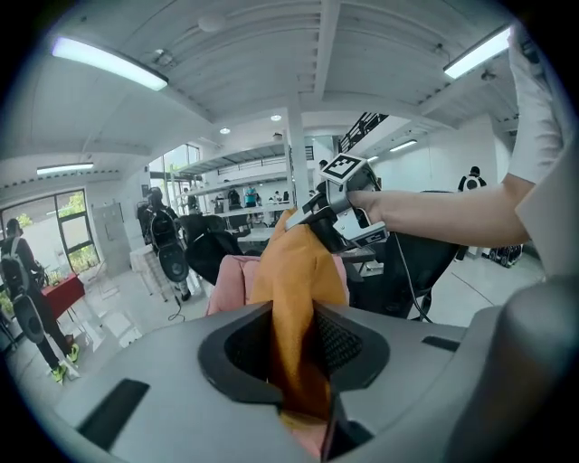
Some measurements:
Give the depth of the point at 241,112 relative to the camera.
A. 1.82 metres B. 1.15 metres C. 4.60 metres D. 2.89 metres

A. 1.82 metres

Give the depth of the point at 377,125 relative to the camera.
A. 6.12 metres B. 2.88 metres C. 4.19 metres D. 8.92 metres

B. 2.88 metres

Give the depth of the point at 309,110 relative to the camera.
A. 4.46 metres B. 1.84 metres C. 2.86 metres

B. 1.84 metres

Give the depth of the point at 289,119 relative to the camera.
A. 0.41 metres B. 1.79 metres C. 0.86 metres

B. 1.79 metres

